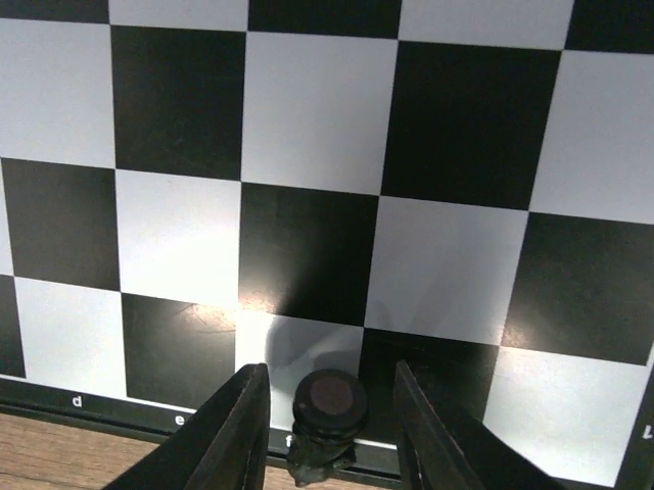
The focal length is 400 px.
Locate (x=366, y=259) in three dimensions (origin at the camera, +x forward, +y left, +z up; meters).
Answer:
(0.091, -0.009, -0.003)

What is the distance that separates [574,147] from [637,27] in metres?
0.023

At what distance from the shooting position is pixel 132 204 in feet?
0.317

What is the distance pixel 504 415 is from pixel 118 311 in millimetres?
101

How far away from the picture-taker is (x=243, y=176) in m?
0.091

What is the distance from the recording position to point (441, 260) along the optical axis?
89 mm

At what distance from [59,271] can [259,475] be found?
0.073 meters

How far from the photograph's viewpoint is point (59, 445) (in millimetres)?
142

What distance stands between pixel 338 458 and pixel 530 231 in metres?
0.068

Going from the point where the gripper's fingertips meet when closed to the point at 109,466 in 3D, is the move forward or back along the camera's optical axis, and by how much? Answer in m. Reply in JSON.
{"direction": "forward", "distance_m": 0.045}

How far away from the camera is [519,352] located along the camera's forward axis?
91 millimetres

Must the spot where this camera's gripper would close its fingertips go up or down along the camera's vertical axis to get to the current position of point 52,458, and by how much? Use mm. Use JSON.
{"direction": "down", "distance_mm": 44}

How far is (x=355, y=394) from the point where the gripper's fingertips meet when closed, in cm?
0.8

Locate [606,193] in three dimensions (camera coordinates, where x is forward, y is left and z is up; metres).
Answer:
(0.081, -0.058, 0.011)

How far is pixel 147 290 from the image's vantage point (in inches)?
4.00

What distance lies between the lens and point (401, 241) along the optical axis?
8.9 cm

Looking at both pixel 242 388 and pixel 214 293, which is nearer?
pixel 242 388

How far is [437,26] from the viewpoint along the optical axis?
7.8 cm

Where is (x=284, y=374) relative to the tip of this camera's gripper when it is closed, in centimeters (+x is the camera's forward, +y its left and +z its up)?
(0.6, 1.2, 0.1)

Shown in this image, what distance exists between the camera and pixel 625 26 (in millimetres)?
74

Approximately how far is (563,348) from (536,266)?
0.021 meters

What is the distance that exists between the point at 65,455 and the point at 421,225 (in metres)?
0.150

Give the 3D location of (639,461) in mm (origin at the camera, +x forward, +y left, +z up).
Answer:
(93, -74, -51)
